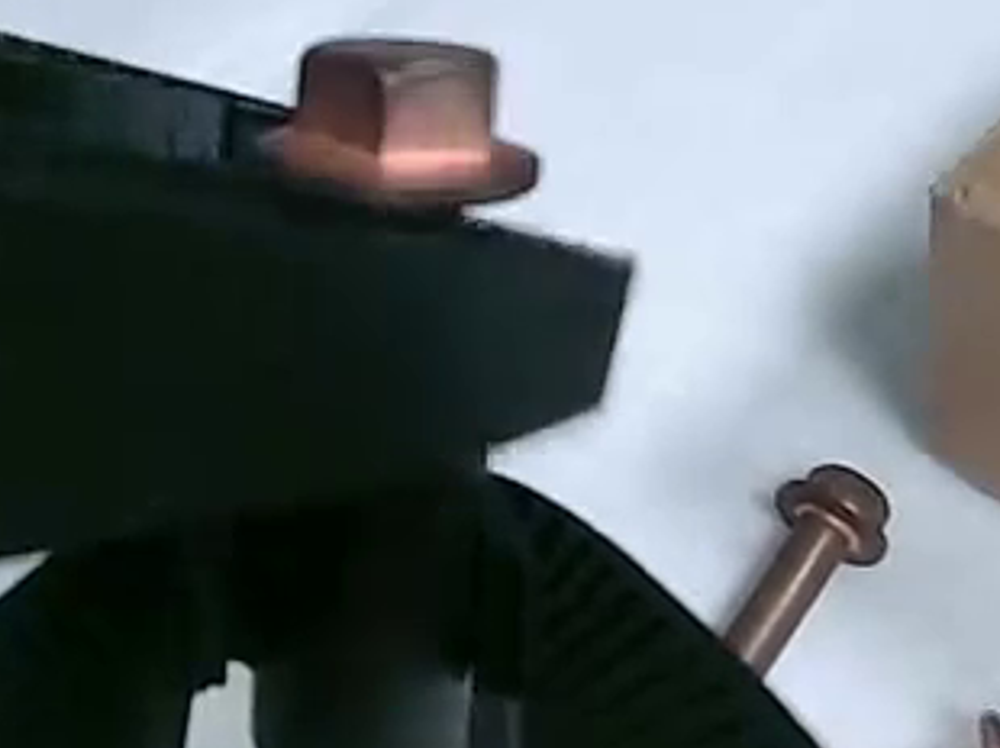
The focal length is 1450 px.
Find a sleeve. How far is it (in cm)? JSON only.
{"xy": [353, 688], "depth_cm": 12.5}
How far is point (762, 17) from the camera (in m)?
0.394
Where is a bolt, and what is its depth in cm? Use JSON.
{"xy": [395, 120], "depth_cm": 9.8}
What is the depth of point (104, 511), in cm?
8.6
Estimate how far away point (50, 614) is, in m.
0.113
